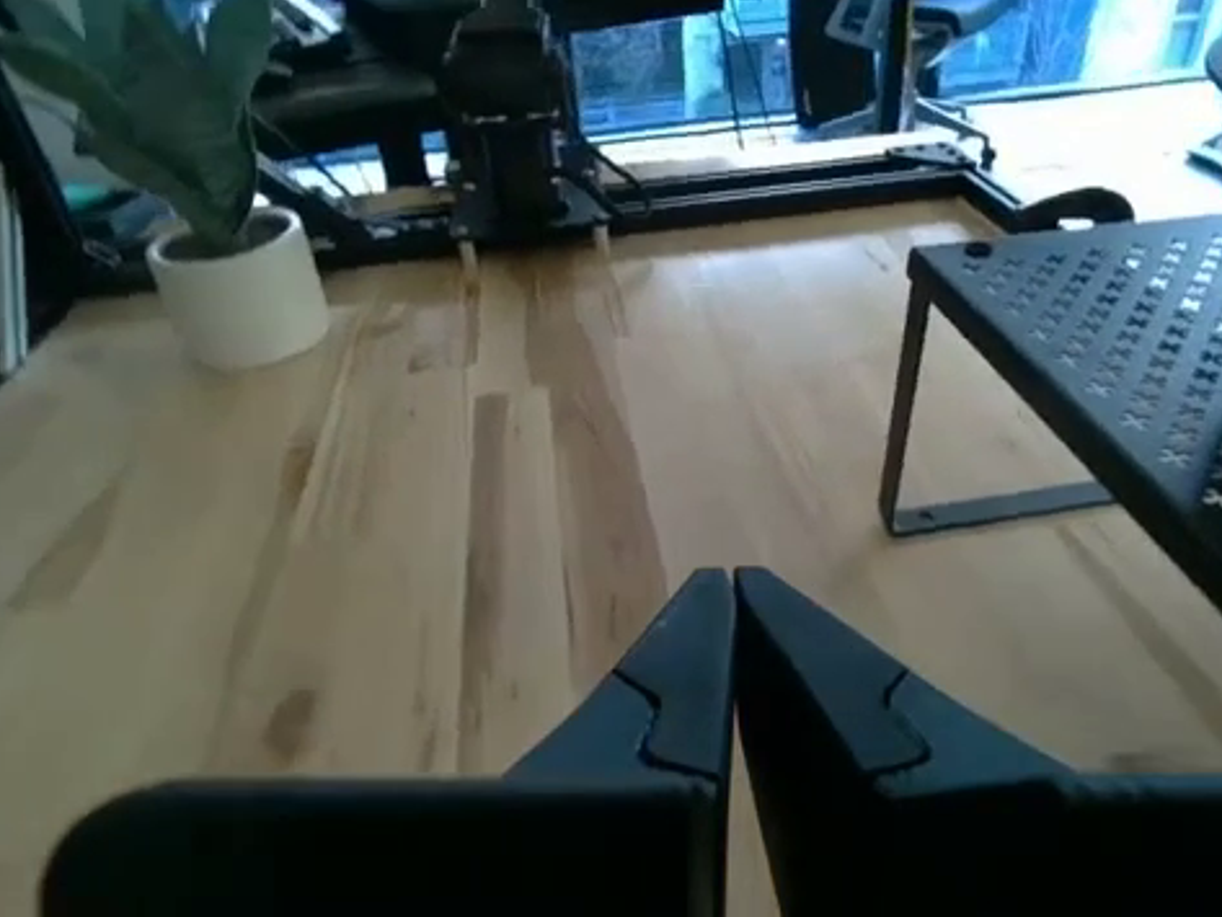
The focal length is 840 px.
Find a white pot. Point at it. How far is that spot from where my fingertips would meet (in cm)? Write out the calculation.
Where the fingertips would meet: pixel (745, 595), depth ≈ 10.9 cm
White pot: pixel (246, 308), depth ≈ 52.8 cm
Forward = object depth − fingertip depth = 52.8 − 10.9 = 41.9 cm
Right of the fingertips ≈ -27.5 cm
Down from the fingertips ≈ -10.9 cm
Total distance = √(forward² + right² + down²) = √(41.9² + (-27.5)² + (-10.9)²) = 51.3 cm
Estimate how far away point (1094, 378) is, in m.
0.232
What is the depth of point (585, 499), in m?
0.419
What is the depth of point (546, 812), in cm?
3.4
